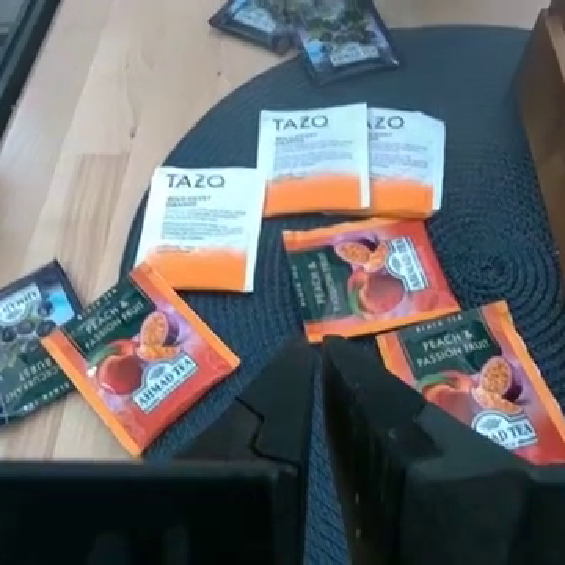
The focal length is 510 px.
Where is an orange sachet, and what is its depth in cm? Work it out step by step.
Pixel: (140, 355)
Endpoints: (86, 400), (189, 308)
Span in pixels = sqrt((189 - 86)**2 + (400 - 308)**2) = 138 px
Actual span ~ 6.4 cm
Depth = focal length * actual span / span in pixels = 510 * 6.4 / 138 = 23.7 cm
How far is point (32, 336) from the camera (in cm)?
25.8
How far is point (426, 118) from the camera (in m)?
0.307
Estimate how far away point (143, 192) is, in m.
0.304
